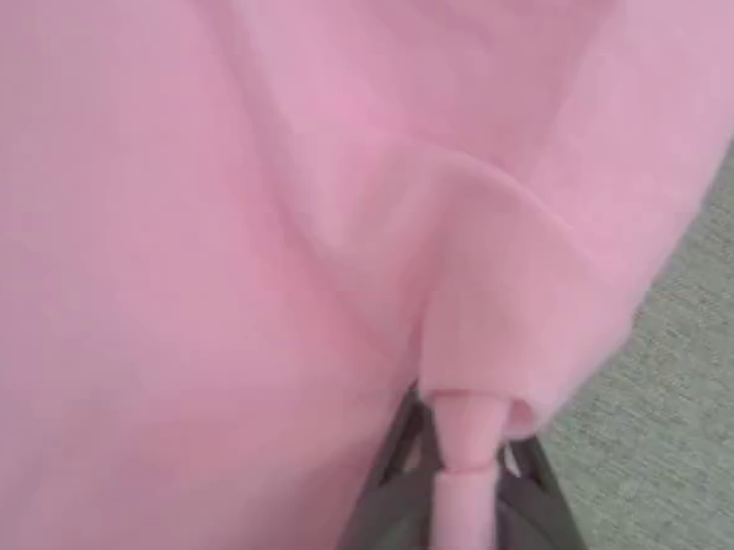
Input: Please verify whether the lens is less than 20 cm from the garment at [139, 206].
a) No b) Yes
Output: b) Yes
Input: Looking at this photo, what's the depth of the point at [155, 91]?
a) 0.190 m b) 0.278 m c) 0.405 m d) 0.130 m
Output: d) 0.130 m
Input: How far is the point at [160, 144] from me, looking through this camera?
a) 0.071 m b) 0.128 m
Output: b) 0.128 m
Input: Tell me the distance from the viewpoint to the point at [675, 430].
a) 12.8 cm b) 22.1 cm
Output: a) 12.8 cm
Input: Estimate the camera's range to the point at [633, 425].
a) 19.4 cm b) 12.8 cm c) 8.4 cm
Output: b) 12.8 cm
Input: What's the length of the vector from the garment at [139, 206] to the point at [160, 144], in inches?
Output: 0.5 in.
